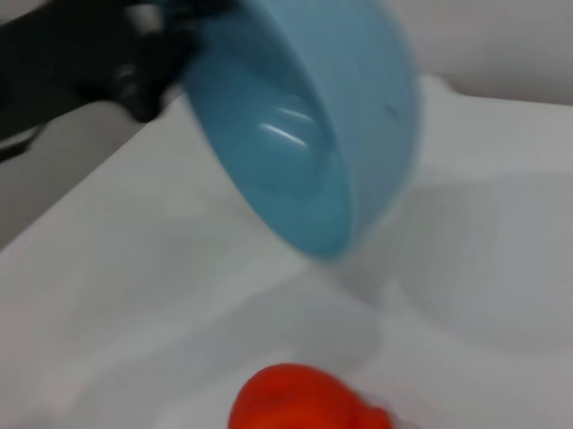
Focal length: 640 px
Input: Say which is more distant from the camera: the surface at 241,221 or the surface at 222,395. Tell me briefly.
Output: Probably the surface at 241,221.
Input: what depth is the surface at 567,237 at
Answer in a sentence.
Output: Its depth is about 371 mm.
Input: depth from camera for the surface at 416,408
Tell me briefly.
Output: Approximately 338 mm.
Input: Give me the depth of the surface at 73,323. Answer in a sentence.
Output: The camera is 578 mm from the surface at 73,323.
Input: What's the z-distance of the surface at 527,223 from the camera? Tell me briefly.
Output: About 394 mm.
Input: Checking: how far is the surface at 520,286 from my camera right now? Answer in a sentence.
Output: Its depth is about 362 mm.
